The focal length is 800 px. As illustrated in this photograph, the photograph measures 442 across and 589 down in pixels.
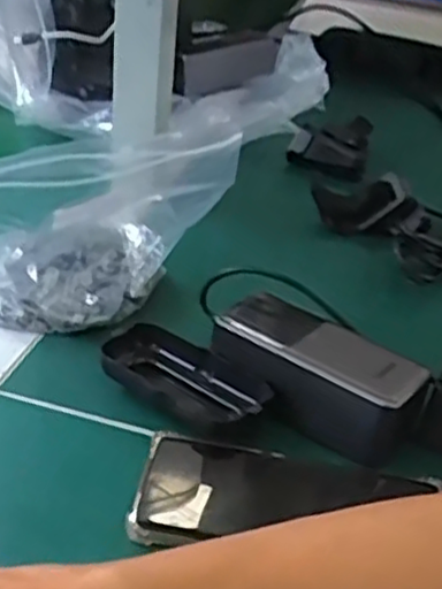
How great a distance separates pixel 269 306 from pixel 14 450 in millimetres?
189

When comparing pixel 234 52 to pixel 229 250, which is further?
pixel 234 52

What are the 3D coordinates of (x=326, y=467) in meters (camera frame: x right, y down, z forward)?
(0.061, 0.100, 0.453)

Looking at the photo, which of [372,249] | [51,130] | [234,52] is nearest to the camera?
[372,249]

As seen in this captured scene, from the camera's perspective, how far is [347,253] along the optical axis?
2.296ft

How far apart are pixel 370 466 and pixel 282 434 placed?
5.4cm

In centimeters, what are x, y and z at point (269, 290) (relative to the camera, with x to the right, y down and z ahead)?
(3.2, -0.1, 52.6)

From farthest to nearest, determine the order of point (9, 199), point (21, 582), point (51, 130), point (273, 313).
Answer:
point (51, 130), point (273, 313), point (9, 199), point (21, 582)

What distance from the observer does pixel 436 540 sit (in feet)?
0.905

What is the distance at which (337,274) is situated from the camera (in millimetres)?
661

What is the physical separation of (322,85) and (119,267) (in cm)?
52.3

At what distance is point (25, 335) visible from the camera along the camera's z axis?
0.551m

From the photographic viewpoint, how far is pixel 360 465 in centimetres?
45.8

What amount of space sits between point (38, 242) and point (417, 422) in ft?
0.923

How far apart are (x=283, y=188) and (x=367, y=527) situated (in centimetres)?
58.6

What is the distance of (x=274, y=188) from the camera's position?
0.840m

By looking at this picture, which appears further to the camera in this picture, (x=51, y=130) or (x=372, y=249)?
(x=51, y=130)

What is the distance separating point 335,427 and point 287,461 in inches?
1.46

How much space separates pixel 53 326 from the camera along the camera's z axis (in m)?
0.551

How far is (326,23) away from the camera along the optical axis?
4.232ft

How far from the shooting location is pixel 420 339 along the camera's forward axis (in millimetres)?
611

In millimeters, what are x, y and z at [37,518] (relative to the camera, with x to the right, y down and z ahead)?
(-98, 119, 408)

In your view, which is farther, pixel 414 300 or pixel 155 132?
pixel 155 132
